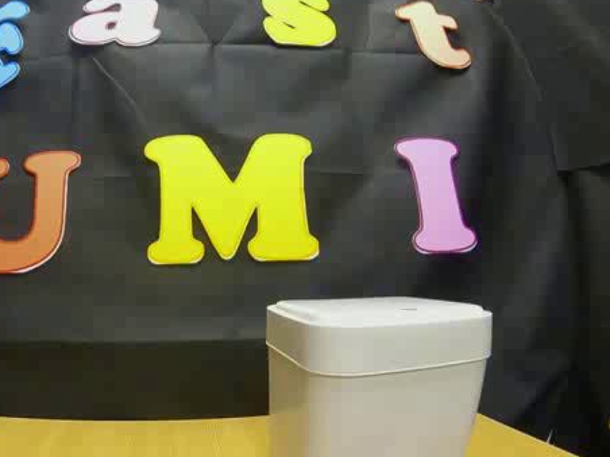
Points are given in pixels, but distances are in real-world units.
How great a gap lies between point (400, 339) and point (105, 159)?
68.4cm

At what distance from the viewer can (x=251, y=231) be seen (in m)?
0.810

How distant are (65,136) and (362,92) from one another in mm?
668

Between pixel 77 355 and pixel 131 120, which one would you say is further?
pixel 131 120

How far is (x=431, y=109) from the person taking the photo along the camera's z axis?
101.6 cm

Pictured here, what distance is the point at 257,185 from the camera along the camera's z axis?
2.748ft

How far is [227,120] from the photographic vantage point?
2.826 feet

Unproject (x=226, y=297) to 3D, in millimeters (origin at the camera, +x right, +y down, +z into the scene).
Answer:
(-141, 140, 754)

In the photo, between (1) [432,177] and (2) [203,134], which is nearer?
(2) [203,134]

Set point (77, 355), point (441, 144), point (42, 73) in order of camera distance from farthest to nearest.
point (441, 144) → point (42, 73) → point (77, 355)

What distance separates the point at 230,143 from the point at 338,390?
65.6 cm

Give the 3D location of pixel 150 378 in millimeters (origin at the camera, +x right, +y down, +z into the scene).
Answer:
(-262, 295, 669)

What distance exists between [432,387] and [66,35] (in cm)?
104.6

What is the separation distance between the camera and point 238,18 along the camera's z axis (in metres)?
0.946

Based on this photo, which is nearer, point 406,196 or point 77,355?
point 77,355

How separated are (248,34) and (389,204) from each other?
545 millimetres

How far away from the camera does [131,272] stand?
2.347 feet

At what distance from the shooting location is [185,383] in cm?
68.5

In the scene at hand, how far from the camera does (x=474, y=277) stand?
2.968ft

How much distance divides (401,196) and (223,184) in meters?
0.379

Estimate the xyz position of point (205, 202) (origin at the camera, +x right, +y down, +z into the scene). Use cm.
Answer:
(-18.3, -5.7, 79.5)

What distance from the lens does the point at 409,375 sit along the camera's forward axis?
316 millimetres

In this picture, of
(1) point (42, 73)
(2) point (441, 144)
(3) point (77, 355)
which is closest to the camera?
(3) point (77, 355)
